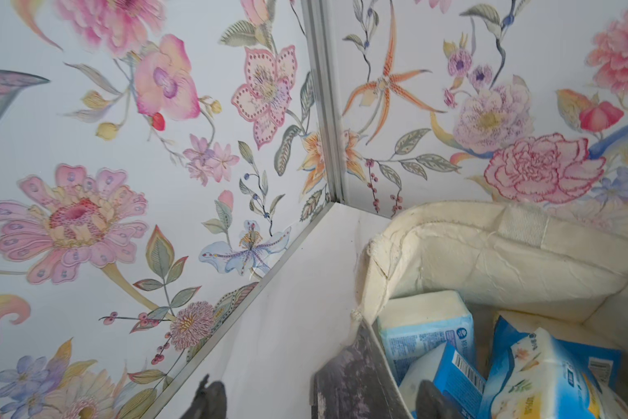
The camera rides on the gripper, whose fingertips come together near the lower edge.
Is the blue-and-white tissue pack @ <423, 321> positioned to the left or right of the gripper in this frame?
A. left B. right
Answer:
B
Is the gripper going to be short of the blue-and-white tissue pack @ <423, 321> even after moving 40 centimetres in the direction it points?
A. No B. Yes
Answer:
A
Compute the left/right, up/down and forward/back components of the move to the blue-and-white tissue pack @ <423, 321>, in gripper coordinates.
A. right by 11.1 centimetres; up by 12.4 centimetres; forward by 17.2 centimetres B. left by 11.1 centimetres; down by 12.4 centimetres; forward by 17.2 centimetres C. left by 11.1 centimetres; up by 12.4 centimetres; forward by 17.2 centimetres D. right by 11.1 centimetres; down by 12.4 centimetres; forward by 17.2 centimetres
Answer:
D
